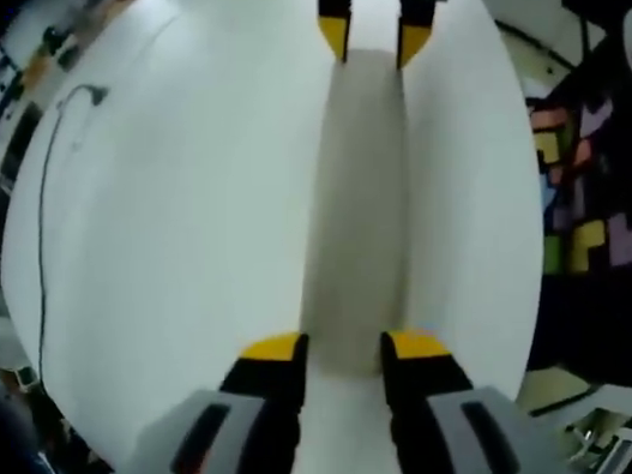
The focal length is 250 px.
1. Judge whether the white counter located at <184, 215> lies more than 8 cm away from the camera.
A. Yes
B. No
A.
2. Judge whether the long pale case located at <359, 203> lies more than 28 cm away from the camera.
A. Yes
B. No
B.
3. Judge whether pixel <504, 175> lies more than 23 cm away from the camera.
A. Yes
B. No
B.
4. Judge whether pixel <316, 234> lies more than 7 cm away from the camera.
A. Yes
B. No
A.
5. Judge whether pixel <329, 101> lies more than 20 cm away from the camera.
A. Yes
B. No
B.
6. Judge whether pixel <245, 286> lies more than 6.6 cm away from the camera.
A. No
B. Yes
B.
